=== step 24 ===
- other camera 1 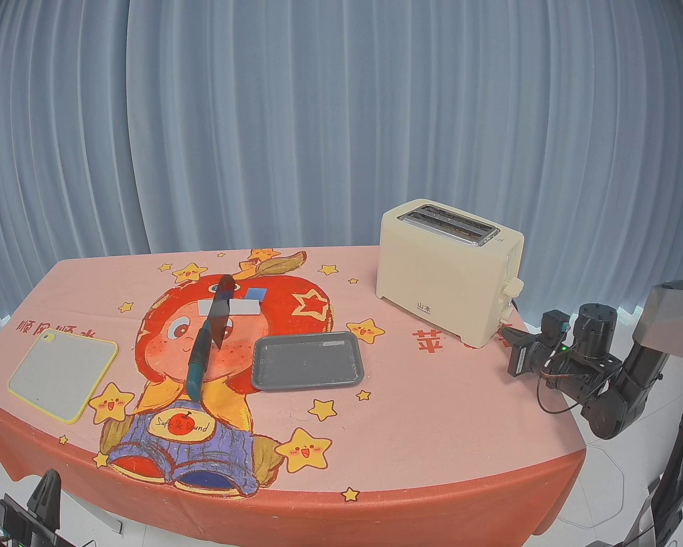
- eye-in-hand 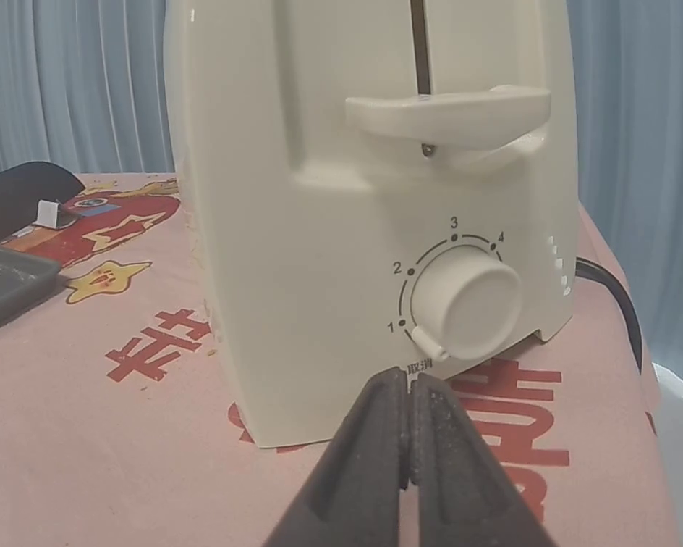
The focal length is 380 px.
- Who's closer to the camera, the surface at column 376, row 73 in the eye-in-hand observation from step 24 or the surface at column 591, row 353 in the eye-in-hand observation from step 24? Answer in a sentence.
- Of the two, the surface at column 376, row 73 in the eye-in-hand observation from step 24 and the surface at column 591, row 353 in the eye-in-hand observation from step 24, the one nearest the camera is the surface at column 376, row 73 in the eye-in-hand observation from step 24.
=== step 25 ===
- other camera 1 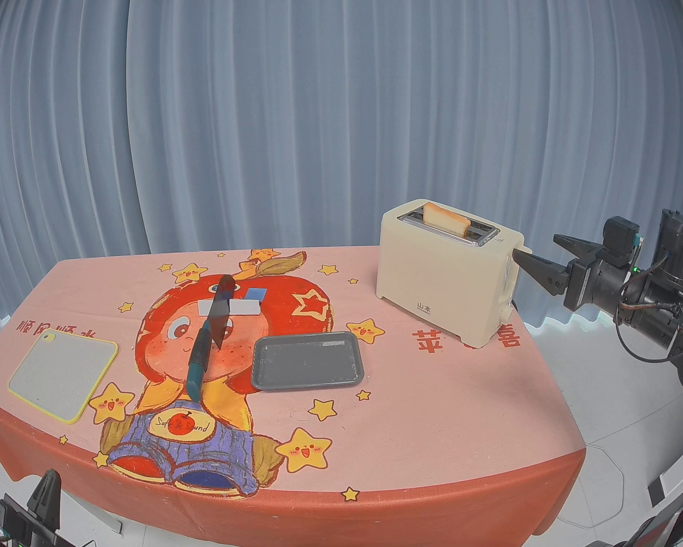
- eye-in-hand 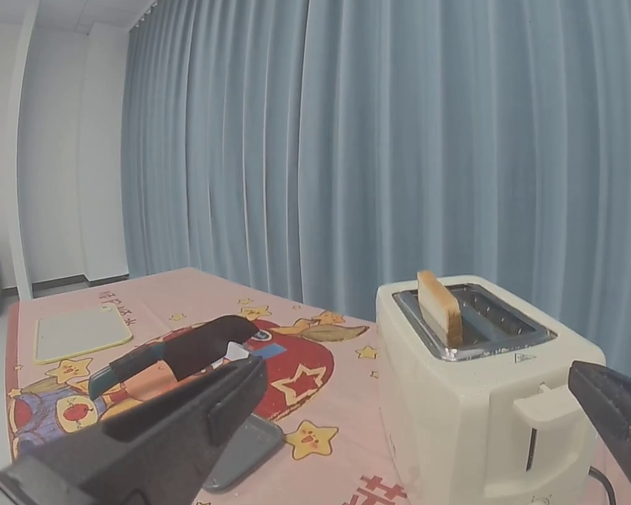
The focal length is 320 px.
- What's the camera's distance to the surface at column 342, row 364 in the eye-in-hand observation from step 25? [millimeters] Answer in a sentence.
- The surface at column 342, row 364 in the eye-in-hand observation from step 25 appears at a camera distance of 495 millimeters.
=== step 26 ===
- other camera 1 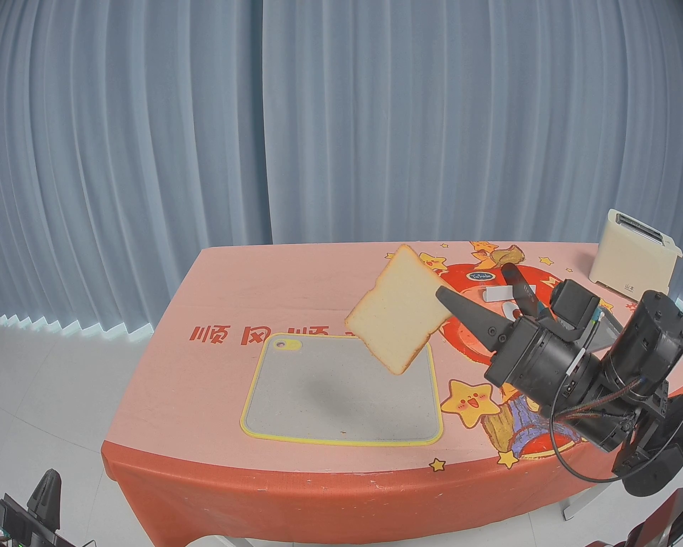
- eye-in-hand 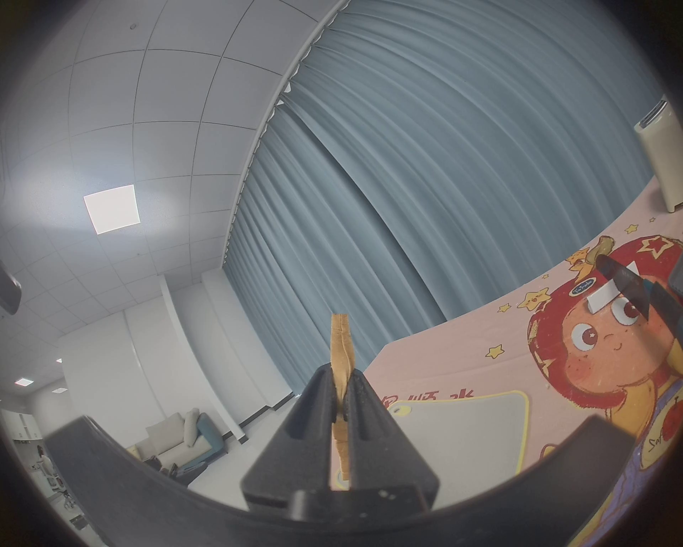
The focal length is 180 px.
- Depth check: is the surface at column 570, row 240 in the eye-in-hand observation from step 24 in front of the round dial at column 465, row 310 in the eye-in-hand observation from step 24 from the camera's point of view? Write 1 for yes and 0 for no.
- 0
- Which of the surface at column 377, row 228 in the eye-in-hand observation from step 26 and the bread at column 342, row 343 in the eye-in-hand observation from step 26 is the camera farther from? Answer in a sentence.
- Between the surface at column 377, row 228 in the eye-in-hand observation from step 26 and the bread at column 342, row 343 in the eye-in-hand observation from step 26, the more distant from the lens is the surface at column 377, row 228 in the eye-in-hand observation from step 26.
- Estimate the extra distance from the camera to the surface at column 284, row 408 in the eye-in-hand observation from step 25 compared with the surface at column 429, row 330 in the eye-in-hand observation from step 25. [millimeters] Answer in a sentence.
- Seen from the camera, the surface at column 284, row 408 in the eye-in-hand observation from step 25 lies further off than the surface at column 429, row 330 in the eye-in-hand observation from step 25 by about 167 millimeters.
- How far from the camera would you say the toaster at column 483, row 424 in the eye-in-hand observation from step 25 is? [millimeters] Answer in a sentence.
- The image puts the toaster at column 483, row 424 in the eye-in-hand observation from step 25 at a depth of 150 millimeters.
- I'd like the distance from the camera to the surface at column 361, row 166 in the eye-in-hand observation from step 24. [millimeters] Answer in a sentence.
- Looking through the camera, the surface at column 361, row 166 in the eye-in-hand observation from step 24 is about 84 millimeters away.
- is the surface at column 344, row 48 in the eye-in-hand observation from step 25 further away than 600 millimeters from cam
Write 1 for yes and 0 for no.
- 1
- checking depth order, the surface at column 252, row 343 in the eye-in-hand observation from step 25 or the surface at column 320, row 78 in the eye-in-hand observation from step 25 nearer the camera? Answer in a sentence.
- Of the surface at column 252, row 343 in the eye-in-hand observation from step 25 and the surface at column 320, row 78 in the eye-in-hand observation from step 25, the camera is closer to the surface at column 252, row 343 in the eye-in-hand observation from step 25.
